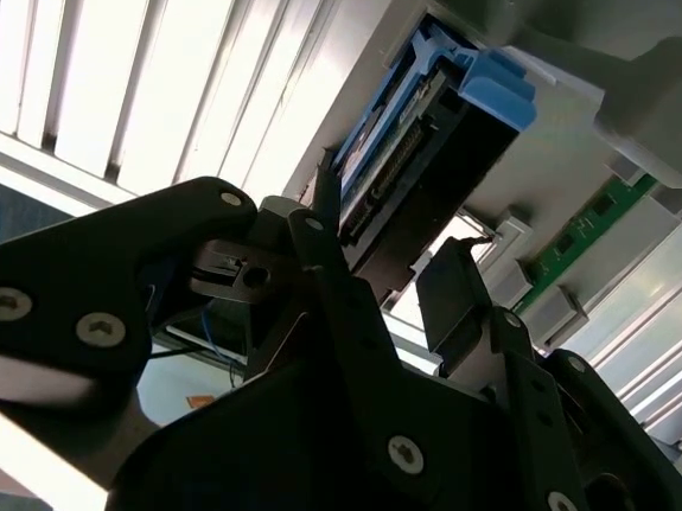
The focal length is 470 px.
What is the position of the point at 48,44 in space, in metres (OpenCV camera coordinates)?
(-0.159, -0.114, 0.257)

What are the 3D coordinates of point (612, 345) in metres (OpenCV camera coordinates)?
(0.193, 0.064, 0.325)

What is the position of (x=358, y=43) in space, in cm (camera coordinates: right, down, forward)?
(0.9, -10.9, 24.2)

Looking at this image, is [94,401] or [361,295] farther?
[361,295]

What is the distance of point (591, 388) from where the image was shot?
0.11 m

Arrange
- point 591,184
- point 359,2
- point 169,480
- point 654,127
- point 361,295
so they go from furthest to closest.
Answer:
point 591,184
point 359,2
point 654,127
point 361,295
point 169,480

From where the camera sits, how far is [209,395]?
4.603 ft

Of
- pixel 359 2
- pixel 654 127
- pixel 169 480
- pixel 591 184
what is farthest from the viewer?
pixel 591 184

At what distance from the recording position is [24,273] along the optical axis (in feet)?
0.22

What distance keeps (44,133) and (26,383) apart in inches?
11.05

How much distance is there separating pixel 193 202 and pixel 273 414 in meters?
0.05

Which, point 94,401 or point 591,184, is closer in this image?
point 94,401

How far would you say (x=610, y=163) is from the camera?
25.3 centimetres

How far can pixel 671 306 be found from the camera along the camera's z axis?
30.4 centimetres

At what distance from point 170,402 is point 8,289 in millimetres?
1518

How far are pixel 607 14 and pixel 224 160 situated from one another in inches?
8.45

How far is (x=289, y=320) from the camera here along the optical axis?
3.85 inches

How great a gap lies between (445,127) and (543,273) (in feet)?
0.63

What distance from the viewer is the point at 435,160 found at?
11.3 cm

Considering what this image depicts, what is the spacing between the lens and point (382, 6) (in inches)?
9.14

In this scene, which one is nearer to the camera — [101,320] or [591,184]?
[101,320]

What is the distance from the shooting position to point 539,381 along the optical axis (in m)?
0.09

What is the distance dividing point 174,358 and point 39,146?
3.784 ft
